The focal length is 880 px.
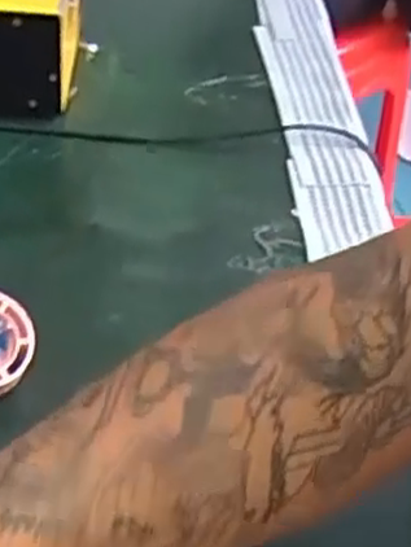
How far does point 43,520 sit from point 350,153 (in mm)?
428

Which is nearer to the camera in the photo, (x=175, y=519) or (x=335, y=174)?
(x=175, y=519)

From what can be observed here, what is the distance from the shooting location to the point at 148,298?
1.755ft

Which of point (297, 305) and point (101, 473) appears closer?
point (101, 473)

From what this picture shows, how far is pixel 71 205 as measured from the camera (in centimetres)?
60.6

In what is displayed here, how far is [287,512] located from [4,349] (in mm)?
208

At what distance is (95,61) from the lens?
2.399ft

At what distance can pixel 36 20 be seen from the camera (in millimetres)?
626

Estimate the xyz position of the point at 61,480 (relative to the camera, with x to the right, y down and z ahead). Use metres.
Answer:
(-0.047, 0.068, 0.281)

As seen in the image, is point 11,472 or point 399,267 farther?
point 399,267

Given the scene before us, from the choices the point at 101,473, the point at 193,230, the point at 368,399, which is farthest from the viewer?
the point at 193,230

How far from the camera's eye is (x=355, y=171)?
629 millimetres

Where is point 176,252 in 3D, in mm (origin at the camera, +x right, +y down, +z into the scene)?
(-19, -13, 577)

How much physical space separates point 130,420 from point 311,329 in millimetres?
72

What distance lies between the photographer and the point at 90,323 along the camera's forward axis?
50.6cm

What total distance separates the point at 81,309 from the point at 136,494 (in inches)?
9.47

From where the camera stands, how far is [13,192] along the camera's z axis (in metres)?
0.602

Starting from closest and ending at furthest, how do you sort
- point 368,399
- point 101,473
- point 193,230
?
1. point 101,473
2. point 368,399
3. point 193,230

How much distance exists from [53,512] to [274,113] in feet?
1.527

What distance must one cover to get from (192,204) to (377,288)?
0.989 ft

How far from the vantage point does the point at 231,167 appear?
0.638m

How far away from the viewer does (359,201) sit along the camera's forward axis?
62.6 centimetres

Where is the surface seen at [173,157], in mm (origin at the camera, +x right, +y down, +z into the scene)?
(-24, -81, 651)
